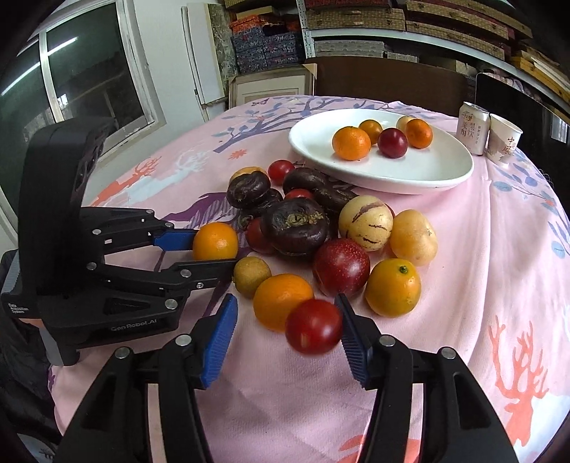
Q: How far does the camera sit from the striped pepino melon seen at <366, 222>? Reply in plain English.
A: It's about 5.4 in away.
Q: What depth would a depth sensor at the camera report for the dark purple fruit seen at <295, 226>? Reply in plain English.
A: It's about 5.6 in away.
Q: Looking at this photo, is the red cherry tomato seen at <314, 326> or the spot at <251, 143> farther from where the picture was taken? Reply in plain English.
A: The spot at <251, 143> is deeper.
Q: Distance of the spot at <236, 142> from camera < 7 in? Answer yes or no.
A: No
